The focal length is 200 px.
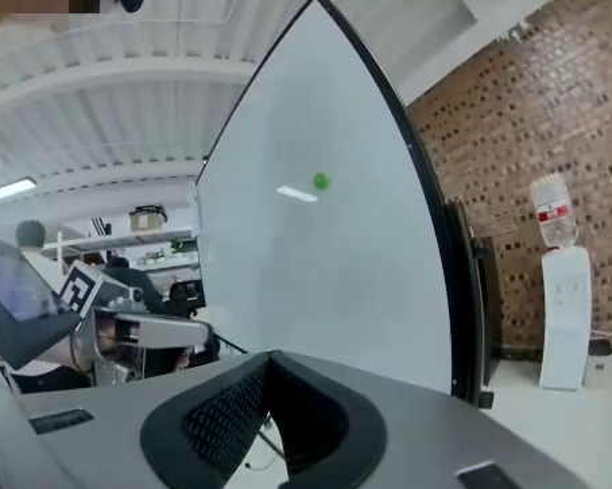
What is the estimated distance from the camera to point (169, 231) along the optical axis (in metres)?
2.338

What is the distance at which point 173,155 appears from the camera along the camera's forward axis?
2452 mm

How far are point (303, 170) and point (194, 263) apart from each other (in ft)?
8.079

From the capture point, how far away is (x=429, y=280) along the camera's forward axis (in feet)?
0.872

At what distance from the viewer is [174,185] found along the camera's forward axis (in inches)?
113.68

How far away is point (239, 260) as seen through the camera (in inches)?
28.00

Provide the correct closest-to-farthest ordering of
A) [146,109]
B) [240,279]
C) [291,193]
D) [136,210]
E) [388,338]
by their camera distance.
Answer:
[388,338] < [291,193] < [240,279] < [146,109] < [136,210]

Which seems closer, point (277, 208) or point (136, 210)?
point (277, 208)

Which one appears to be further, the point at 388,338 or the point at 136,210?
the point at 136,210

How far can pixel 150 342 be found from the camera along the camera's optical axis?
0.527 feet

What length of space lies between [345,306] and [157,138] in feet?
9.675

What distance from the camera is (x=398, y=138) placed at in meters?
0.276

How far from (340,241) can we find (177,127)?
105.86 inches

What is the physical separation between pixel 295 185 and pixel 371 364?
0.397 metres

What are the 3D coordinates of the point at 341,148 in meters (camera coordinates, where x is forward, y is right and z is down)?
(0.354, 0.068, -0.173)

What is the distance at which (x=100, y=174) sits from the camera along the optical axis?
2.020 meters

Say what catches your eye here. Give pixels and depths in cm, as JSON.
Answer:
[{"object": "magnet", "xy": [320, 182], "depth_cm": 40.1}]

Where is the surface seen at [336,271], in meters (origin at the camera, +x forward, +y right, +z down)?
(0.389, 0.058, 0.051)
